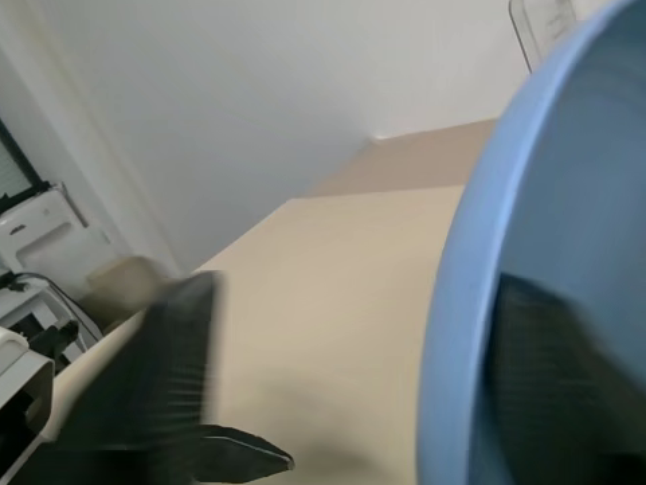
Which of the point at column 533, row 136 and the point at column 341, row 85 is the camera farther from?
the point at column 341, row 85
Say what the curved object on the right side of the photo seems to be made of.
Smooth, hard plastic
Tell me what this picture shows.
A tilted close-up shows a blue, curved dish-like object near dark gripper fingers, with a pale tabletop and a white wall behind.
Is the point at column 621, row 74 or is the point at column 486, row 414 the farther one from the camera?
the point at column 621, row 74
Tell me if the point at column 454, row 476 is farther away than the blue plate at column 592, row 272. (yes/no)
no
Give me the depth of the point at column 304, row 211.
77.2 cm
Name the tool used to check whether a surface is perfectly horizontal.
A spirit level
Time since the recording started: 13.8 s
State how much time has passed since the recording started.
13.8 s
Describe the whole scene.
A blue, rounded dish-like object fills the right side, with blurry dark ridged gripper fingers in the foreground. Behind it is a cream-coloured surface against a plain white wall. White and black equipment with a cable sits at the left edge, and part of a clear object shows at the top right.
